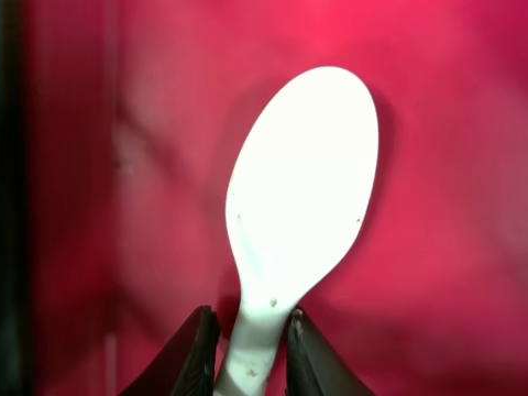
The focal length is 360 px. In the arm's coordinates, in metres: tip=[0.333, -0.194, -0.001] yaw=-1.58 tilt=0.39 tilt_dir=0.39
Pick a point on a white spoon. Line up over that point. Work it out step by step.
White spoon: at (301, 198)
Where the gripper would land: (248, 325)
Error right in the picture ≈ 0.014 m
Error up in the picture ≈ 0.035 m
Picture right, in the arm's axes = (cos(yaw), sin(yaw)) = (cos(-1.58), sin(-1.58)) = (-0.009, -1.000)
Picture up, in the arm's axes = (-sin(yaw), cos(yaw)) = (1.000, -0.009)
Move = error right · picture right + error up · picture up = 0.014 · (-0.009, -1.000) + 0.035 · (1.000, -0.009) = (0.035, -0.014) m
New position = tip + move = (0.333, -0.194) + (0.035, -0.014) = (0.368, -0.208) m
Distance to move = √(0.035² + (-0.014)²) = 0.038 m
Lined up before moving (within 0.02 m)? 0.038 ≥ 0.02, so no
